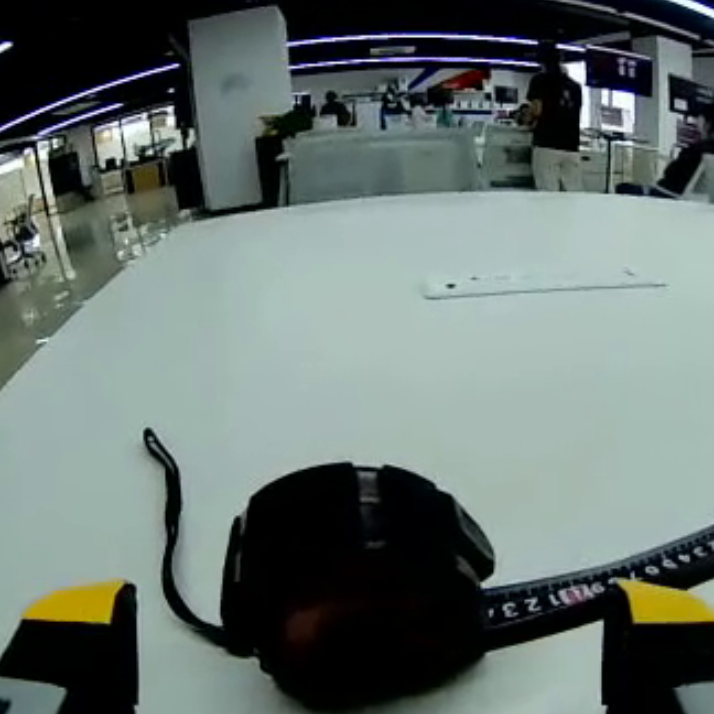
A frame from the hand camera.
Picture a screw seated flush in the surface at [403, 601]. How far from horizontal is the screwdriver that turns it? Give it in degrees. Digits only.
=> 4
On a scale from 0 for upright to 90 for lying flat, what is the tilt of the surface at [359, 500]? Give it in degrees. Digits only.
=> 86
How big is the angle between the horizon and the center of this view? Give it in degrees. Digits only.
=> 29
